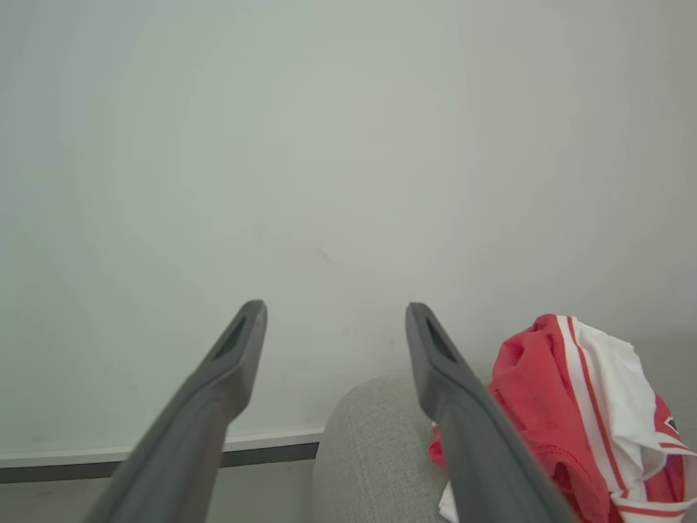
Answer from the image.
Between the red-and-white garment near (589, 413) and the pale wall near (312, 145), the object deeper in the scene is the pale wall.
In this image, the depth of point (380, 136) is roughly 0.585 m.
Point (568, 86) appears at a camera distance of 0.608 m.
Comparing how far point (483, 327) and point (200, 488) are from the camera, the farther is point (483, 327).
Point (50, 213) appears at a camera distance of 0.534 m.
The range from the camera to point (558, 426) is 0.212 m.
